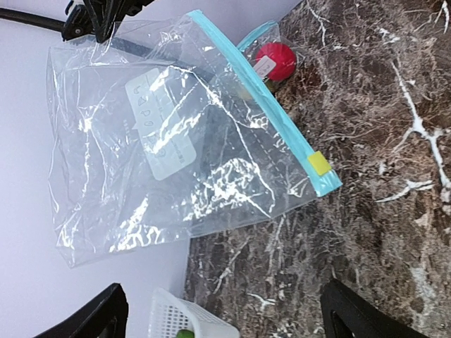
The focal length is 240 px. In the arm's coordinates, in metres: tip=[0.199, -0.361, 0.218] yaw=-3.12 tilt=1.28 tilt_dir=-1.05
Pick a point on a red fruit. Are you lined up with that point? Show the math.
Red fruit: pixel (277, 52)
Going straight down, the gripper lands at: (397, 278)
Error right in the picture ≈ -0.036 m
Error up in the picture ≈ 0.380 m
Picture right, in the arm's axes = (cos(yaw), sin(yaw)) = (cos(-3.12), sin(-3.12)) = (-1.000, -0.022)
Picture up, in the arm's axes = (-sin(yaw), cos(yaw)) = (0.022, -1.000)
Move = error right × picture right + error up × picture up = -0.036 × (-1.000, -0.022) + 0.380 × (0.022, -1.000) = (0.044, -0.379) m
New position = tip + move = (0.199, -0.361) + (0.044, -0.379) = (0.243, -0.740) m
Length of the move = √(0.044² + (-0.379)²) = 0.382 m
Lined up (within 0.02 m)? 0.382 ≥ 0.02, so no
